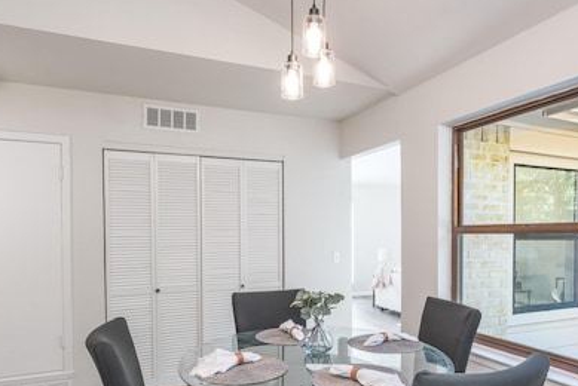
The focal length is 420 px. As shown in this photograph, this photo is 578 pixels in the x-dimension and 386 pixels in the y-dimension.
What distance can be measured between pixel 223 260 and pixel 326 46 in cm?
245

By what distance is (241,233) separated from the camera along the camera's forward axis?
12.7 ft

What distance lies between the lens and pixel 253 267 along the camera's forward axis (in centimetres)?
387

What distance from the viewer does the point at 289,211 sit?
404 centimetres

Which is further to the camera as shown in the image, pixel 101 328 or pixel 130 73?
pixel 130 73

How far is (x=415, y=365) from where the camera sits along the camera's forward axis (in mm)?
1804

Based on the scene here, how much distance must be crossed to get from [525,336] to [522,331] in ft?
0.12

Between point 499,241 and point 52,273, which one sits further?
point 52,273

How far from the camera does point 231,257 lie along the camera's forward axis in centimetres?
381

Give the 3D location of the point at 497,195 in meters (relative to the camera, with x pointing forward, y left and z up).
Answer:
(2.71, -1.37, -0.02)

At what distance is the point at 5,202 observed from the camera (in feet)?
10.6

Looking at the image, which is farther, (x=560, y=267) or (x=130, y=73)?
(x=130, y=73)

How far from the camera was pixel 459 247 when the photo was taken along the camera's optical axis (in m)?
2.89

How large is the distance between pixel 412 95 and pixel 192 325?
8.61 ft

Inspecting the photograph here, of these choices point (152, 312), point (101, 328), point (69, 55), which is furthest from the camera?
point (152, 312)

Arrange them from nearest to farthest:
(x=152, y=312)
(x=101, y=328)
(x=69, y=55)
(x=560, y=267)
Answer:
(x=101, y=328)
(x=560, y=267)
(x=69, y=55)
(x=152, y=312)

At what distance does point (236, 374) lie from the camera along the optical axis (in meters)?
1.68

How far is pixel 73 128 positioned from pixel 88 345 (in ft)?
7.94

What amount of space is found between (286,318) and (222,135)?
1.82 meters

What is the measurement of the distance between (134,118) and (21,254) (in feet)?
4.45

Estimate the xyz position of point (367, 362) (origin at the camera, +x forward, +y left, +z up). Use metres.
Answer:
(1.85, -0.36, -0.78)

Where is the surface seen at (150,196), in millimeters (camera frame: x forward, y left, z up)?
(3618, 1148, -48)

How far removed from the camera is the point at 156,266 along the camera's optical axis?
3584 millimetres
